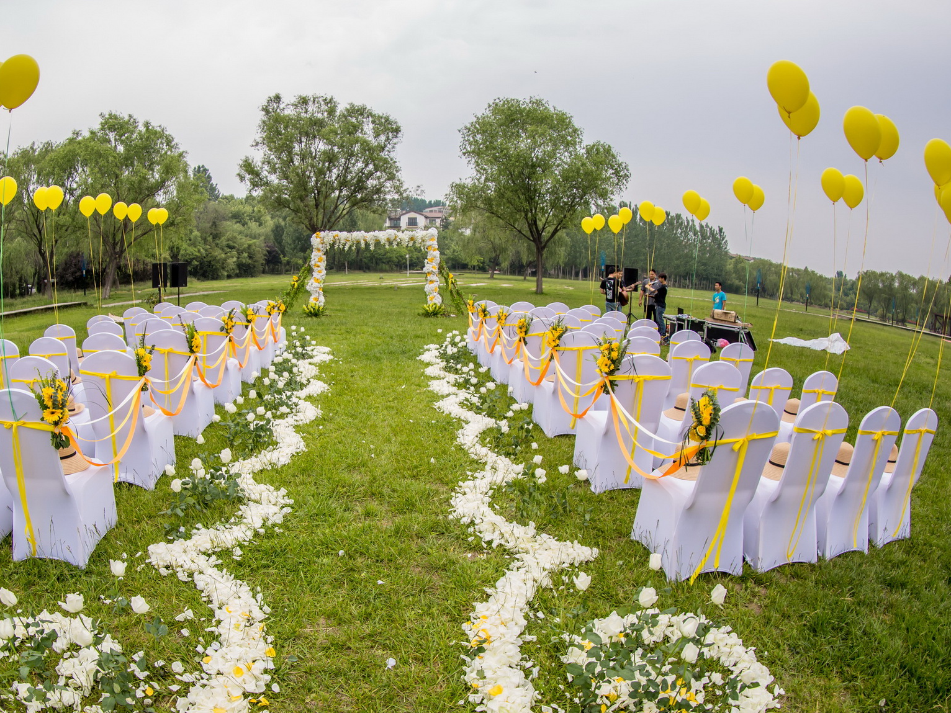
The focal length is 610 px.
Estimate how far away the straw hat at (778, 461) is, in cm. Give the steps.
Endpoints: (783, 442), (771, 480)
True span ≈ 31.0 cm
Apparent span = √((783 - 771)² + (480 - 442)²) = 40 px
Depth = focal length · true span / apparent span = 610 · 31.0 / 40 = 472.8 cm
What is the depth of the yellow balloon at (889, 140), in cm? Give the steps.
Endpoints: (884, 115), (884, 160)
True span ≈ 36.8 cm
Apparent span = 160 - 115 = 45 px
Depth = focal length · true span / apparent span = 610 · 36.8 / 45 = 498.8 cm
